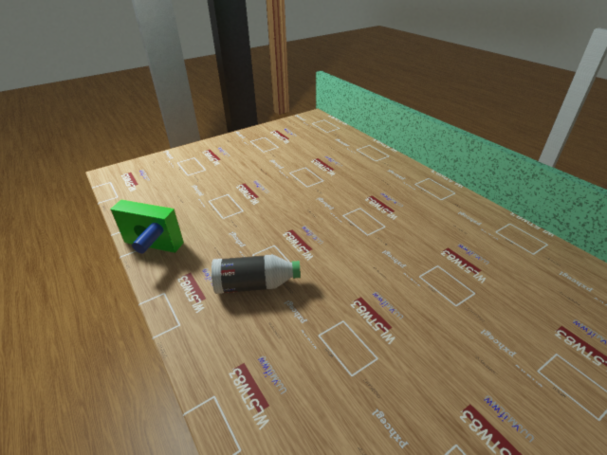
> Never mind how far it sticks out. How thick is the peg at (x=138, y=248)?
25 mm.
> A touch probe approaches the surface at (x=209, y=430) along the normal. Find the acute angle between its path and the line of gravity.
0°.
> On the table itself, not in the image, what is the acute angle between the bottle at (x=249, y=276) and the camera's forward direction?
85°.
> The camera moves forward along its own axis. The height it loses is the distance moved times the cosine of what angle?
51°.
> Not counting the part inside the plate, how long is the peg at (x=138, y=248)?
58 mm.
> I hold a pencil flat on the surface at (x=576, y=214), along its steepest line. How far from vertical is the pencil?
0°.
